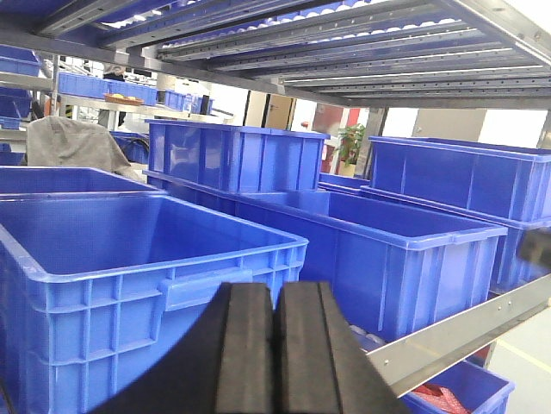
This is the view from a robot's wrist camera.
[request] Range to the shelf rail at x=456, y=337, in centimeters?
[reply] Approx. 72.4 centimeters
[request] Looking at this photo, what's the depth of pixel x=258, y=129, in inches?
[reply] Approx. 38.4 inches
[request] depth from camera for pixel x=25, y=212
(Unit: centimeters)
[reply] Approx. 63.7 centimeters
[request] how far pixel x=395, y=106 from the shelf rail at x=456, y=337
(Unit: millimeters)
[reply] Approx. 937 millimeters
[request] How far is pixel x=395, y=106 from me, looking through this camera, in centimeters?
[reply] Approx. 148.2 centimeters
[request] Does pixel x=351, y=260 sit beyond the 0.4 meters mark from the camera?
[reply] Yes
